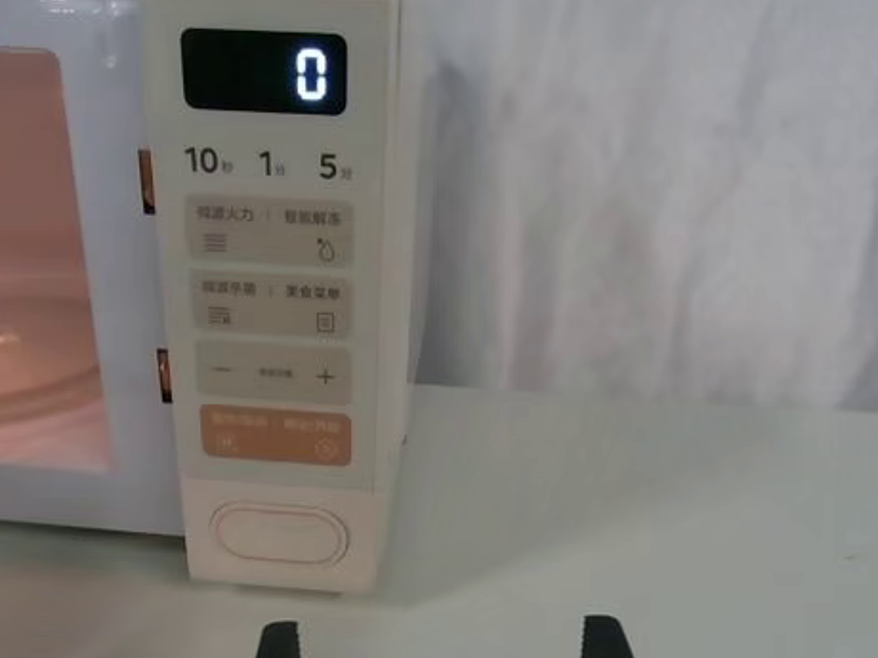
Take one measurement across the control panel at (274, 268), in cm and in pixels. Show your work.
Real size ≈ 8.8 cm
Endpoints: (162, 277), (409, 258)
Size in pixels = √((409 - 162)² + (277 - 258)²) = 248 px
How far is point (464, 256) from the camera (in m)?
0.599
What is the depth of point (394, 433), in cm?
33.2
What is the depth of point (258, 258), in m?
0.259
